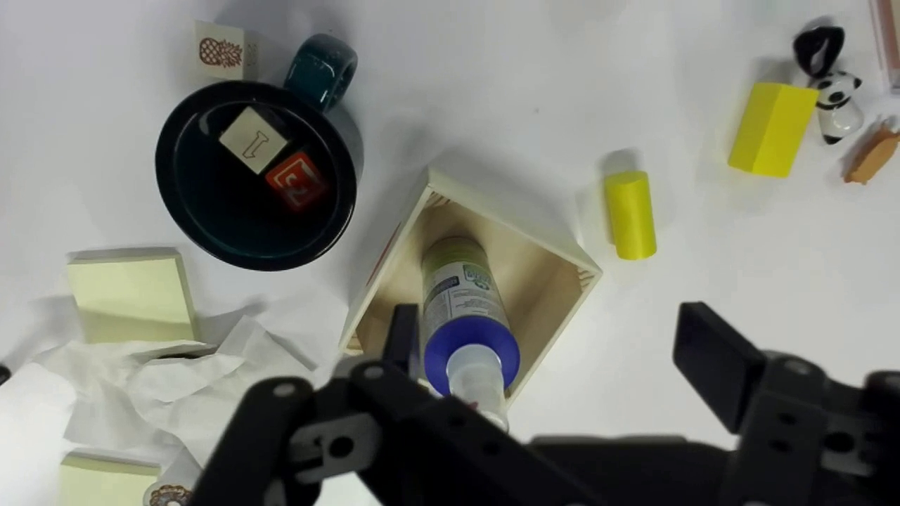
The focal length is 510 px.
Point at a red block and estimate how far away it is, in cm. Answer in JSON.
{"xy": [297, 180], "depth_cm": 32.4}
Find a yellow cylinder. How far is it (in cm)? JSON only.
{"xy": [630, 216], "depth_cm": 37.3}
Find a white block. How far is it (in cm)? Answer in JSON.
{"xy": [253, 139], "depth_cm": 31.1}
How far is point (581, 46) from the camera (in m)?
0.349
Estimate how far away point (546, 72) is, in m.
0.354
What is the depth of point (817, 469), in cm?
8.0
